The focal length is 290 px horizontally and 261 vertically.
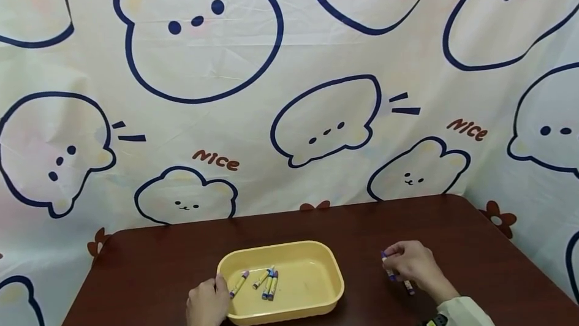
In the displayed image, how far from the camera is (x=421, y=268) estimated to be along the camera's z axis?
0.481 metres

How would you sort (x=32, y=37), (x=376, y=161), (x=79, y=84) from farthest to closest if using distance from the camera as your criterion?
(x=376, y=161) > (x=79, y=84) > (x=32, y=37)

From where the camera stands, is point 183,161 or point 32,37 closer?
point 32,37

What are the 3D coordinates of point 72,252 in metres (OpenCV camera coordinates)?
(-0.461, 0.210, 0.583)

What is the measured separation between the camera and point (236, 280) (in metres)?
0.610

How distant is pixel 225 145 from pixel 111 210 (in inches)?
14.16

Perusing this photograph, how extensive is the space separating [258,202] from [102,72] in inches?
18.71

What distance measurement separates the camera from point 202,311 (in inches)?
18.56

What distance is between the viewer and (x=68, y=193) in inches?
22.58

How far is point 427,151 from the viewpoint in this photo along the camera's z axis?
0.764 m

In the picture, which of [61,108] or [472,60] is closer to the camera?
[61,108]

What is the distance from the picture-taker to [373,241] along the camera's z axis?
73.5 cm

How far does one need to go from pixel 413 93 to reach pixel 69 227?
2.647 feet

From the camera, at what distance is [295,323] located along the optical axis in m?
0.535

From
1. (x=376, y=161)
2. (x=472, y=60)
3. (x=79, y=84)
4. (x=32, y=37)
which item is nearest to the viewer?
(x=32, y=37)

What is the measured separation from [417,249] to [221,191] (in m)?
0.448

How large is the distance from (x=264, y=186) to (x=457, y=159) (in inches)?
19.91

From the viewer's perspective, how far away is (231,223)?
80.4 cm

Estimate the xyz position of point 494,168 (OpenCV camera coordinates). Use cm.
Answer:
(53.2, 1.7, 79.8)

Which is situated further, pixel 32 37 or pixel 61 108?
pixel 61 108

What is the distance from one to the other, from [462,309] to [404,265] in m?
0.106

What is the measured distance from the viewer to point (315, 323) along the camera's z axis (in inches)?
21.08

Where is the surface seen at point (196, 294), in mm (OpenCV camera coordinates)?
(-165, 259, 498)
